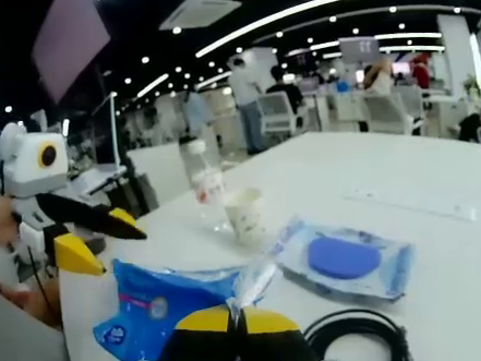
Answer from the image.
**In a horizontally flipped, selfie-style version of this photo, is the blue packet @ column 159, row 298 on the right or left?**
Right.

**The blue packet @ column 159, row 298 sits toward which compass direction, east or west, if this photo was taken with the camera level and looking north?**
West.

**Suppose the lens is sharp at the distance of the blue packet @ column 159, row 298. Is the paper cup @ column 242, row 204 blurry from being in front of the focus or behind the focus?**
Behind the focus.

